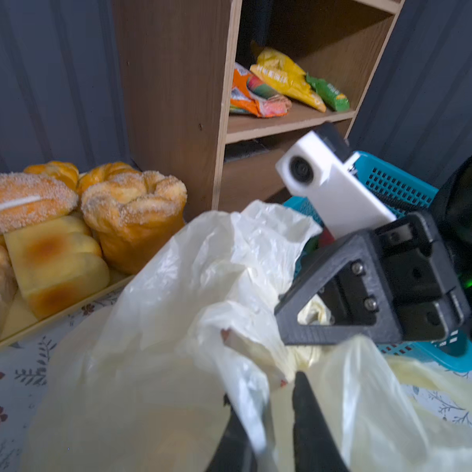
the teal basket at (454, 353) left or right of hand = Right.
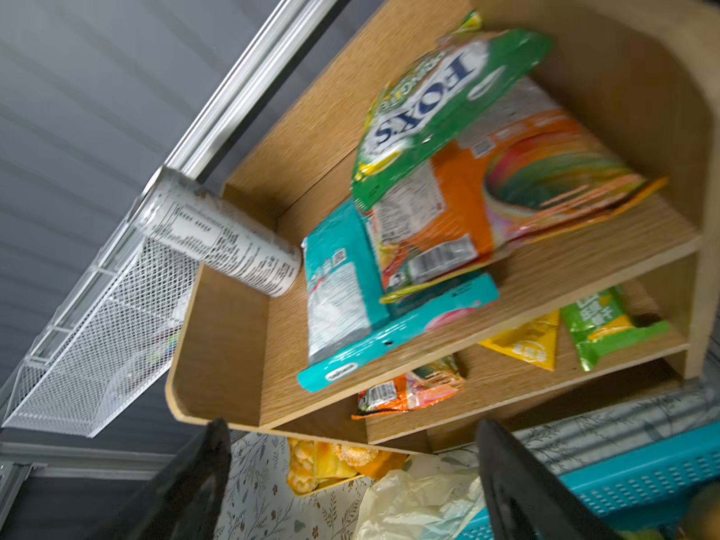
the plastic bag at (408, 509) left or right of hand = Right.
